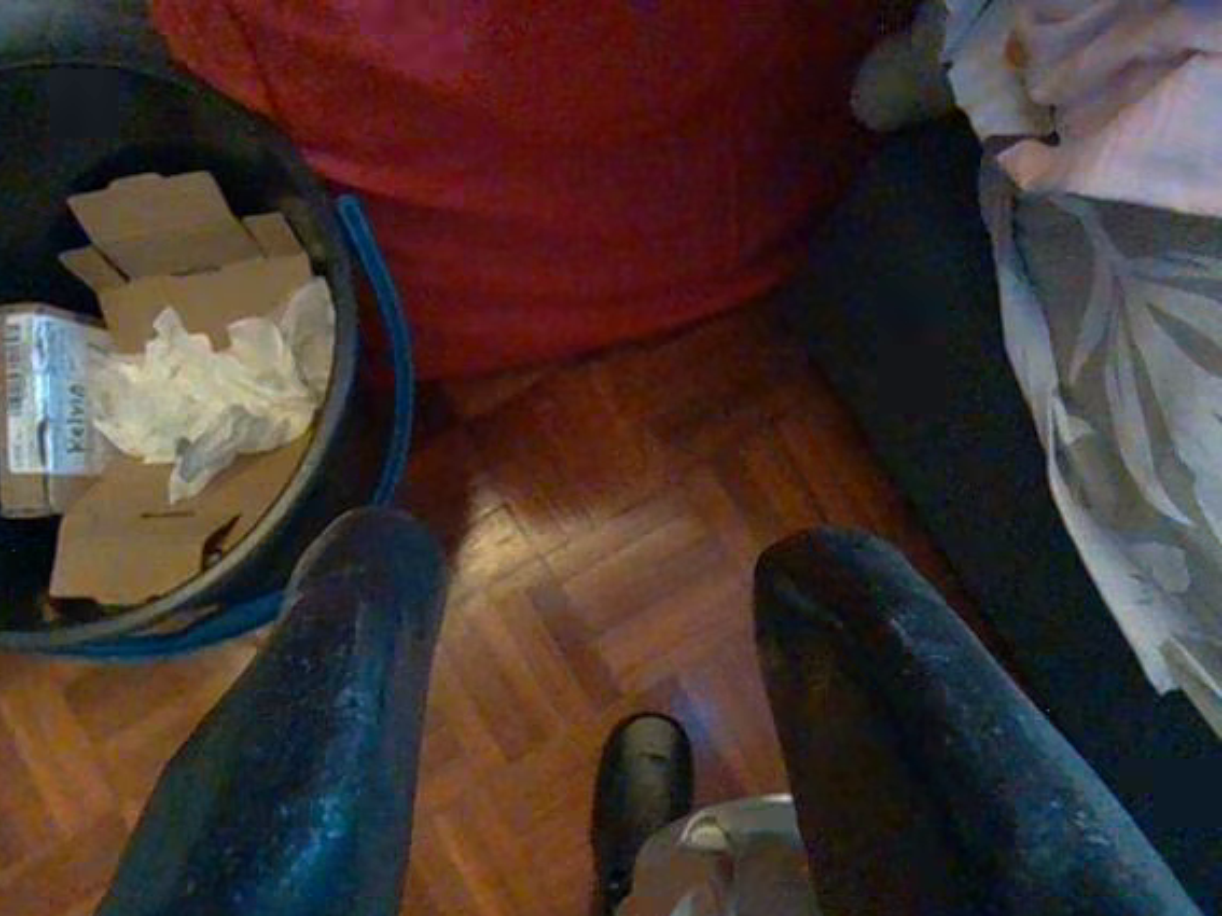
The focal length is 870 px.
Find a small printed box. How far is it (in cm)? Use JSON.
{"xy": [48, 401], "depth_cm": 53.6}
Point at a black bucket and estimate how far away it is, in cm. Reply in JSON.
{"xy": [356, 324], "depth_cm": 41.4}
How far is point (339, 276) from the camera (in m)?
0.415
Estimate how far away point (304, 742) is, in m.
0.061
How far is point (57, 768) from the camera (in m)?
0.657
